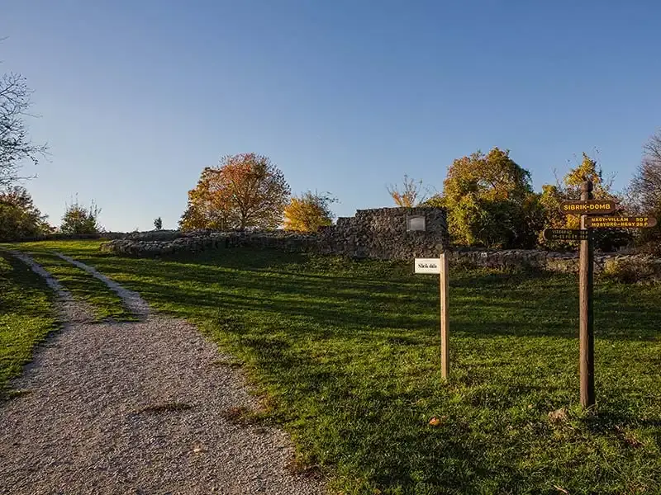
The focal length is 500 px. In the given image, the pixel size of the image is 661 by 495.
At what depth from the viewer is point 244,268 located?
15945mm

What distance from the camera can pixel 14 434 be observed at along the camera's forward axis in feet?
15.5

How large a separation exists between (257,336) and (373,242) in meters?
10.2

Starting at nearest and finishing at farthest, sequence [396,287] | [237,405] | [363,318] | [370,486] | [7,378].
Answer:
[370,486], [237,405], [7,378], [363,318], [396,287]

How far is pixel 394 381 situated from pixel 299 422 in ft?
4.95

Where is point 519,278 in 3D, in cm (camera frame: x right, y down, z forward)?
(503, 83, 1330)

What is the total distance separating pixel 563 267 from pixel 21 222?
93.1 ft

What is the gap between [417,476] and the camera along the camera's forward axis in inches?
141

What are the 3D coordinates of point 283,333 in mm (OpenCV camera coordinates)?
(-783, 1449, 8375)

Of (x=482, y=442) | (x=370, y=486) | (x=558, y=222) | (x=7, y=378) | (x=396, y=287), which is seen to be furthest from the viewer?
(x=558, y=222)

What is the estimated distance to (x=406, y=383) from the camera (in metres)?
5.68

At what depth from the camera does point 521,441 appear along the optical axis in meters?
4.11

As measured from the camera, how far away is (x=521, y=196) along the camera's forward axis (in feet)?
65.0

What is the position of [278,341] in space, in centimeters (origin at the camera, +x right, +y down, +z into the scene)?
(-82, 148, 789)

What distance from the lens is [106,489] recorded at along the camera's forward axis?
3.67 meters

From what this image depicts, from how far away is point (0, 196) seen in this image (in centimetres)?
2122

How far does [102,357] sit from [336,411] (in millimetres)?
4188

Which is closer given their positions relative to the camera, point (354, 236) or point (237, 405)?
point (237, 405)

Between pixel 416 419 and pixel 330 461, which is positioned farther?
pixel 416 419

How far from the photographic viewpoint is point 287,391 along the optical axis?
551cm

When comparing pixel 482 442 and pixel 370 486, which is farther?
pixel 482 442

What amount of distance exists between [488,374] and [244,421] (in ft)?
9.41

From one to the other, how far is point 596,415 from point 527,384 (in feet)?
3.15
